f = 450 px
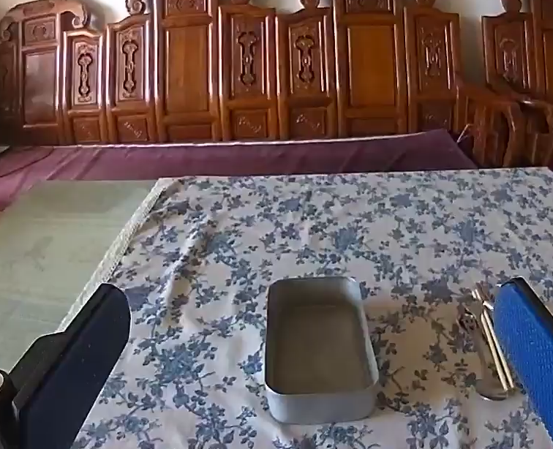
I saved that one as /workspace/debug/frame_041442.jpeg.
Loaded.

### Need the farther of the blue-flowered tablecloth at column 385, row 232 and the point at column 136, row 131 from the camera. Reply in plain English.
The point at column 136, row 131 is further.

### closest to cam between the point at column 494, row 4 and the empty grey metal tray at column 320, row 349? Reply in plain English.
I'd say the empty grey metal tray at column 320, row 349.

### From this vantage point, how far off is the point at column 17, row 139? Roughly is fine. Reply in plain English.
Close to 71in.

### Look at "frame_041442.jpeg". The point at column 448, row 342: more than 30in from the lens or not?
No.

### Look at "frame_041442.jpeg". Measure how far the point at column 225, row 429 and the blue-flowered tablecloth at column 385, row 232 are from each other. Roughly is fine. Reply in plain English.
Roughly 19in in a straight line.

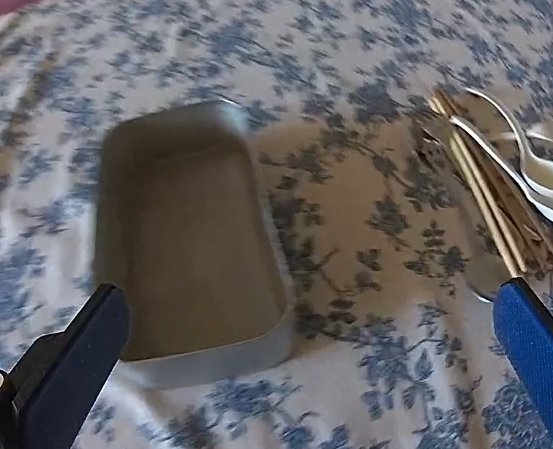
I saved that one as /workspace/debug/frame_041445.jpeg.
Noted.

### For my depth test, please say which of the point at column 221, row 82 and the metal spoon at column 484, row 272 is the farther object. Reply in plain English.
Probably the point at column 221, row 82.

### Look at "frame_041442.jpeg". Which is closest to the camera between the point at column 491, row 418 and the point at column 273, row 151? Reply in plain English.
The point at column 491, row 418 is the nearer one.

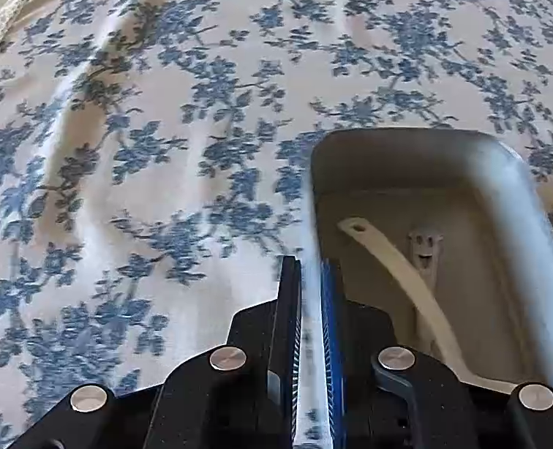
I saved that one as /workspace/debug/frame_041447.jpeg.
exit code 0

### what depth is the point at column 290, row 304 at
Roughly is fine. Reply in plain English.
Close to 4in.

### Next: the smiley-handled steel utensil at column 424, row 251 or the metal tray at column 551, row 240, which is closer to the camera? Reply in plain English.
The metal tray sits closer.

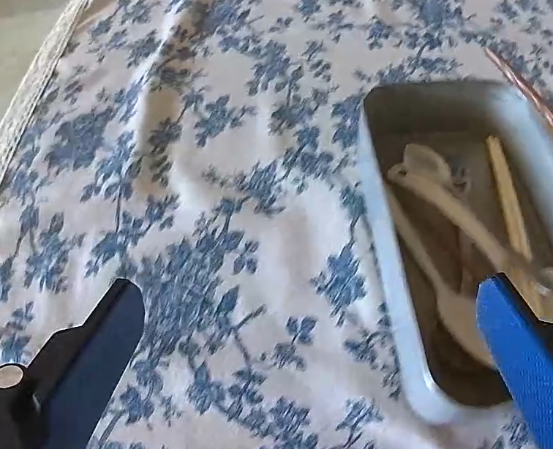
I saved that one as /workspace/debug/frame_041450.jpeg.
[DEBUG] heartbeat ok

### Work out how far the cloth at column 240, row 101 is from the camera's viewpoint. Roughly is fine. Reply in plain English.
The depth is 14in.

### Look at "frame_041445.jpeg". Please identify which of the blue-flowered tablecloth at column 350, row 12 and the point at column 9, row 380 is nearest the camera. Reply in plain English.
The nearer one is the point at column 9, row 380.

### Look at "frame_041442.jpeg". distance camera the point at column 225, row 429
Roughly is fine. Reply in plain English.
It's 18in away.

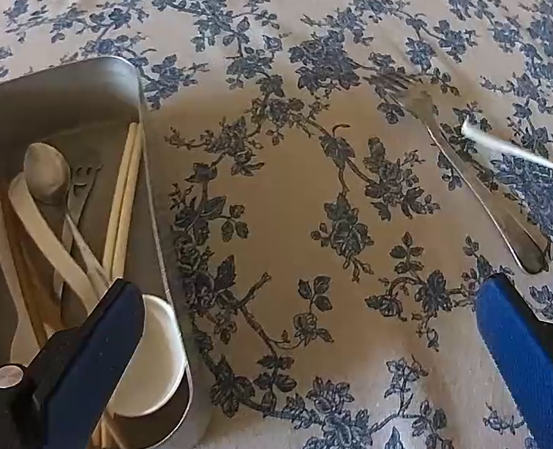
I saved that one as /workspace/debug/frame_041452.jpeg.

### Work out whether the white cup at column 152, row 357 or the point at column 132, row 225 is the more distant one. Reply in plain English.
The point at column 132, row 225 lies farther out.

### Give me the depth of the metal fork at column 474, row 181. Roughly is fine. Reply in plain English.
Looks like 10in.

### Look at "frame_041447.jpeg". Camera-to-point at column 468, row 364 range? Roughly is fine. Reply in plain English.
8in.

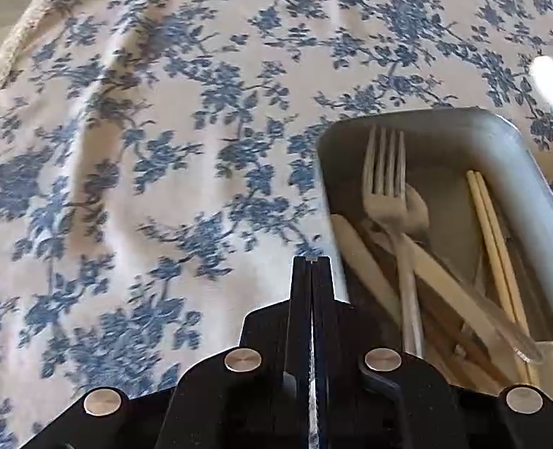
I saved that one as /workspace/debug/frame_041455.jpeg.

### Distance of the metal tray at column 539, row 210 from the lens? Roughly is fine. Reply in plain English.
Roughly 9in from the viewpoint.

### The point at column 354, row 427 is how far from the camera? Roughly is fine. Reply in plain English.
It's roughly 3in from the lens.

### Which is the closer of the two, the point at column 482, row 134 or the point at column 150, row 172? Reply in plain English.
The point at column 482, row 134.

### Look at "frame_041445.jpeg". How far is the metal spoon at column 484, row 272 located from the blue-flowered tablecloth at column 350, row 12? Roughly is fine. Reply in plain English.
About 15in apart.

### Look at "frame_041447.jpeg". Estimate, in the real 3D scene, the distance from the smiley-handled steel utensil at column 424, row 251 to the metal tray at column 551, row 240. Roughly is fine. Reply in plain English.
3in or so.

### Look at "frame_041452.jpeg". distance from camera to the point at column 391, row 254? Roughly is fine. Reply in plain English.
Approximately 9in.

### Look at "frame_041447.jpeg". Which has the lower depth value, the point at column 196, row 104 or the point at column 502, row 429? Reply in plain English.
Should be the point at column 502, row 429.

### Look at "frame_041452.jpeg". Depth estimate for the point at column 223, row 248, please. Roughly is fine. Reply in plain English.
Roughly 9in from the viewpoint.

